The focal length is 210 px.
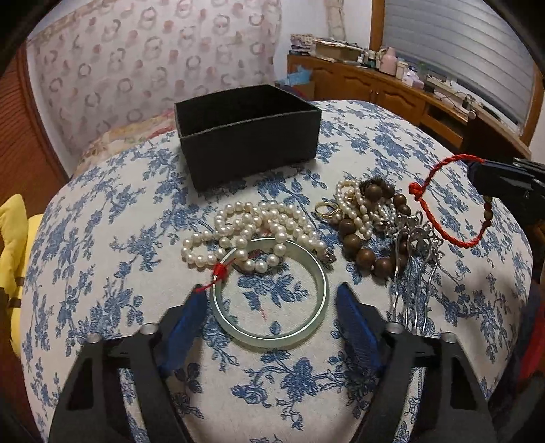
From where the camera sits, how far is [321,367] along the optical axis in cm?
9.6

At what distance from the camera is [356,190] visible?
0.16 metres

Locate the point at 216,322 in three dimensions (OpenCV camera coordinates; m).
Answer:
(-0.033, 0.054, 0.112)

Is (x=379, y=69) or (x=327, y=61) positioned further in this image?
(x=327, y=61)

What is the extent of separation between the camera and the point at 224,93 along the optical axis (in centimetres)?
22.2

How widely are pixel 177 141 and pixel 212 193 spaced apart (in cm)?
13.7

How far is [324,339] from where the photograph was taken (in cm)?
10.6

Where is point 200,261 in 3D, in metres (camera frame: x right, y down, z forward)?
(-0.047, 0.020, 0.132)

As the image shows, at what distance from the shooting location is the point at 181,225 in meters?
0.16

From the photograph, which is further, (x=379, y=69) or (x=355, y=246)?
(x=379, y=69)

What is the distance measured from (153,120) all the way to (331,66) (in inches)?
55.95

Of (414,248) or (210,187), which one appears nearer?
(414,248)

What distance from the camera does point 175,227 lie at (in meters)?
0.16

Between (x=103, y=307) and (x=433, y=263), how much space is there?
0.851ft

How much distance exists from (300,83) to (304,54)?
1.382ft

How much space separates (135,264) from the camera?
0.444 ft

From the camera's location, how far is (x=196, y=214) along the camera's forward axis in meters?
0.17
